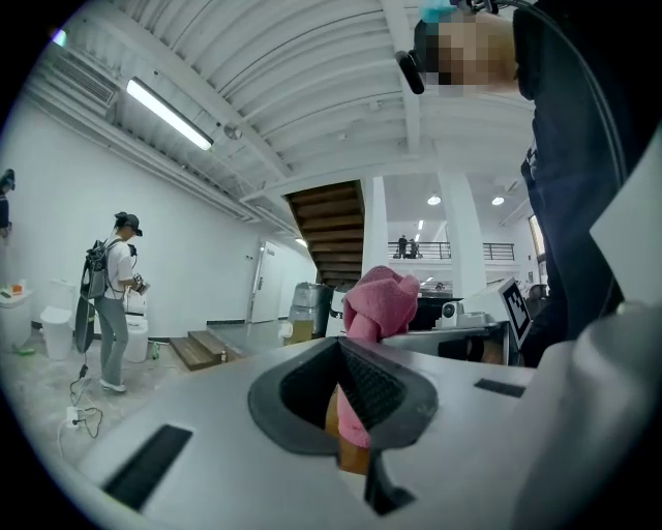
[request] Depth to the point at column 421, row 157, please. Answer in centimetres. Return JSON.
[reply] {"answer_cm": 145.3}
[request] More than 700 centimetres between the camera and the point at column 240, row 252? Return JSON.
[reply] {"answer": false}
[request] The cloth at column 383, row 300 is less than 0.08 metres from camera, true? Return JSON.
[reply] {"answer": false}
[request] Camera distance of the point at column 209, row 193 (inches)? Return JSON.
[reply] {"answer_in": 84.5}
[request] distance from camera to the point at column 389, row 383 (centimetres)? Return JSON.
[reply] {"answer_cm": 6.2}
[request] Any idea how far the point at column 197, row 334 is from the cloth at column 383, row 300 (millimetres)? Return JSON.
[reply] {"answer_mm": 3278}
